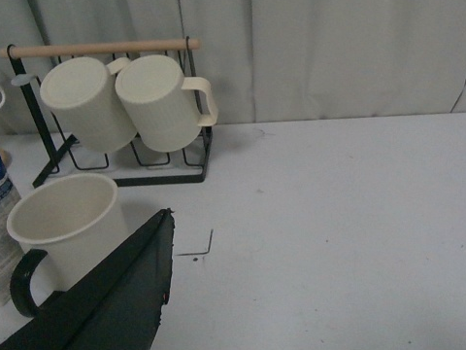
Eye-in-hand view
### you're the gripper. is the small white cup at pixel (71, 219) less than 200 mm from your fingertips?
Nope.

